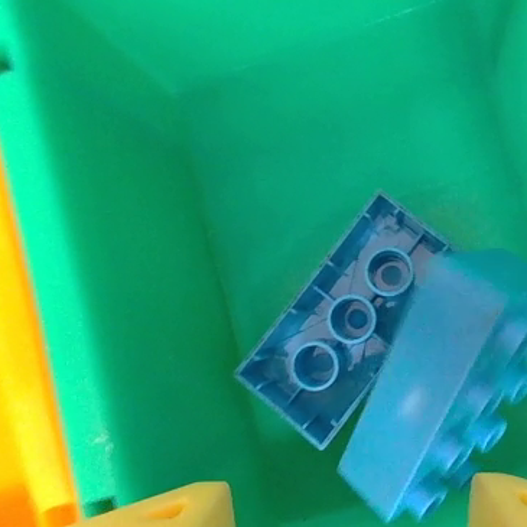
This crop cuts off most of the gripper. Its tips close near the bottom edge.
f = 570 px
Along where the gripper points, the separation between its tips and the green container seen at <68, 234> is 3.0 cm.
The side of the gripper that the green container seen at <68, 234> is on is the left.
